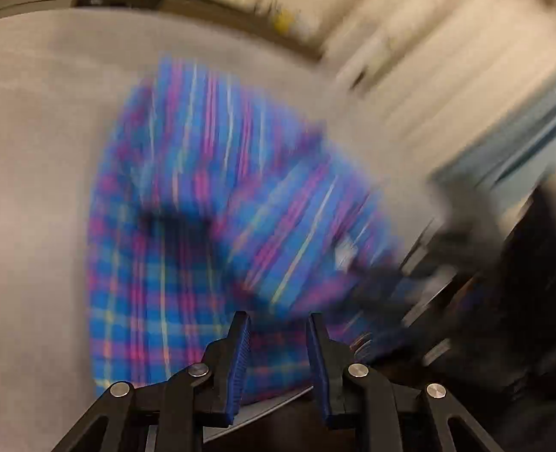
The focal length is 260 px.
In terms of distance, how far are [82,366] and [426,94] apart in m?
2.057

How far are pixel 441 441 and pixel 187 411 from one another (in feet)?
0.222

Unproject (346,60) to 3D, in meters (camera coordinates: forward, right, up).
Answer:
(1.621, 0.505, 1.246)

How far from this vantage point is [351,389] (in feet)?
0.217

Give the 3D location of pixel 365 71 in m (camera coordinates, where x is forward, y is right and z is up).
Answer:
(1.677, 0.659, 1.199)

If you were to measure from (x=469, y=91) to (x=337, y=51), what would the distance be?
0.981 meters

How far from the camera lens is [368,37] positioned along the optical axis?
4.745 ft

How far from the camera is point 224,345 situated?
88 mm

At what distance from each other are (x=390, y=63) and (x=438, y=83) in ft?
1.294

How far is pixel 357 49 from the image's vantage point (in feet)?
5.045

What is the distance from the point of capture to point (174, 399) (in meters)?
0.057

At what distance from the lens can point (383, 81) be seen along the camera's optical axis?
1652 millimetres

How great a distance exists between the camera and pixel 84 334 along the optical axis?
10.7 cm

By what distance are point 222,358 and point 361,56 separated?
2091 millimetres

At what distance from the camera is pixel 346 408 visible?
6.0cm

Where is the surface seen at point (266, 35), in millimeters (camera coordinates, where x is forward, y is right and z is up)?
(1344, -73, 1220)

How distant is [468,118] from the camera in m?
1.309
